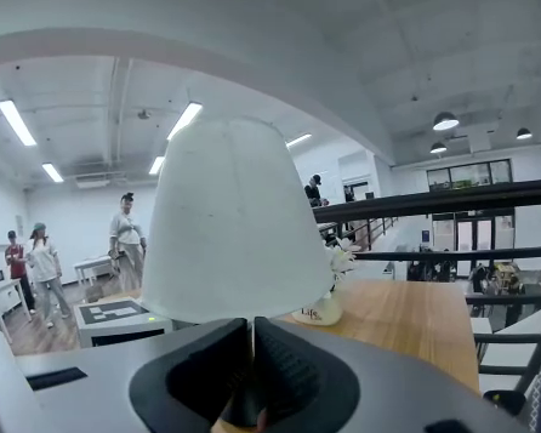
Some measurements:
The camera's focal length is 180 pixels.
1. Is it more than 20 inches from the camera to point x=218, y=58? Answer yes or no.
yes
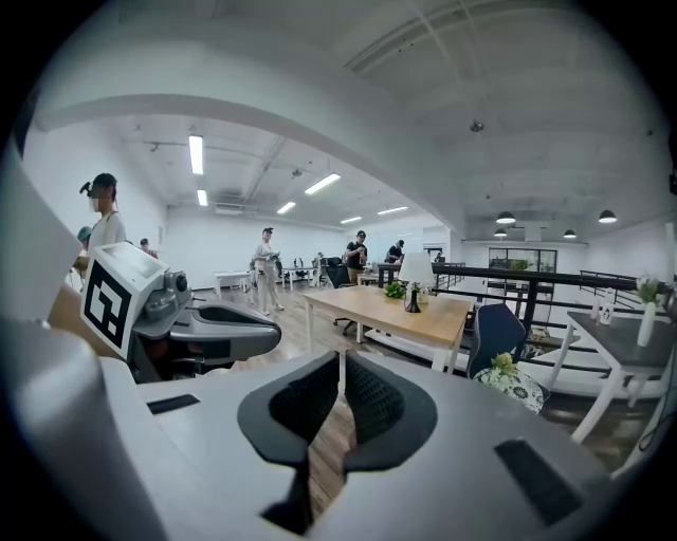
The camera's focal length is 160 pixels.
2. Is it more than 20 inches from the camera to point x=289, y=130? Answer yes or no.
yes
